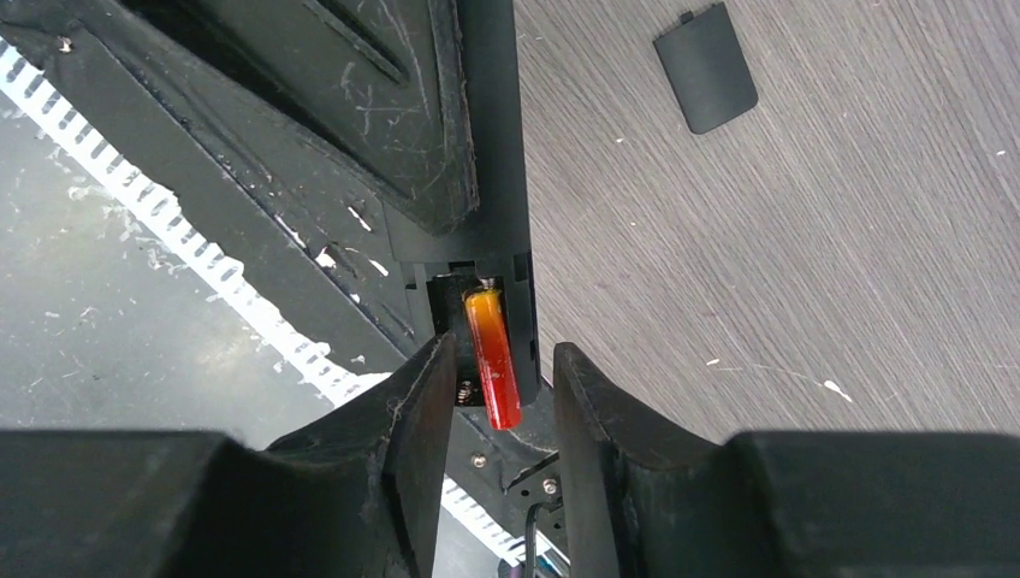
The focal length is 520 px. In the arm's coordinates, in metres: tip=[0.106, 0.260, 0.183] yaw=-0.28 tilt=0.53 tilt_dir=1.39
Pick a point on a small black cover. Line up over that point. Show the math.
Small black cover: at (699, 51)
Where the gripper would land: (503, 345)
Error right in the image ~ 0.090 m
Error up in the image ~ 0.092 m
Image right, in the arm's axes = (cos(yaw), sin(yaw)) = (cos(-0.28), sin(-0.28)) = (0.961, -0.276)
Image up, in the arm's axes = (-sin(yaw), cos(yaw)) = (0.276, 0.961)
Move = error right * image right + error up * image up = 0.090 * (0.961, -0.276) + 0.092 * (0.276, 0.961) = (0.112, 0.064) m
New position = tip + move = (0.106, 0.260) + (0.112, 0.064) = (0.218, 0.324) m
Distance to move = sqrt(0.112**2 + 0.064**2) = 0.129 m
Lined up before the move (within 0.02 m)? 0.129 >= 0.02, so no
